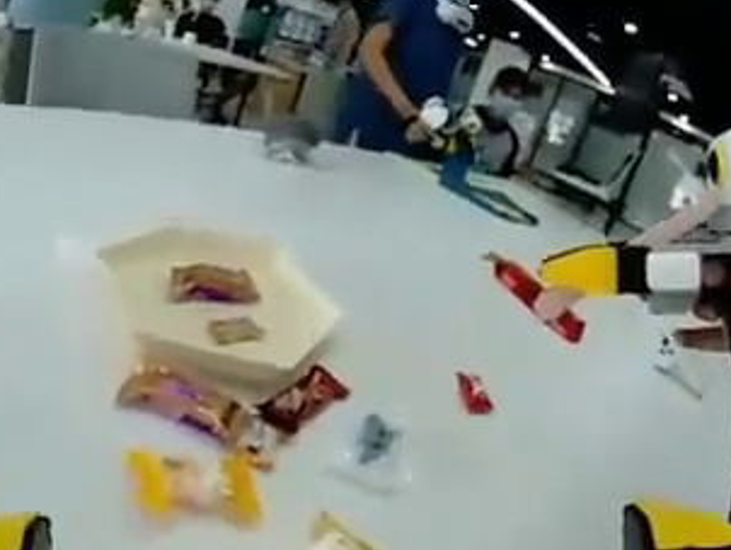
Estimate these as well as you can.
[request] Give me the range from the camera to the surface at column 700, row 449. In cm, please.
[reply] 54.8 cm.
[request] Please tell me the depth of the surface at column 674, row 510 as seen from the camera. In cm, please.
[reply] 9.2 cm.
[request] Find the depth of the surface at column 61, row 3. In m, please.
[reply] 1.555 m.
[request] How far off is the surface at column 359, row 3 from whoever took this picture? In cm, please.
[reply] 565.0 cm.
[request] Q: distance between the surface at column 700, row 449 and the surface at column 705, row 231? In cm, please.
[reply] 44.6 cm.
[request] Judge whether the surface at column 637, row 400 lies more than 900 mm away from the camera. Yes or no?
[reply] No.
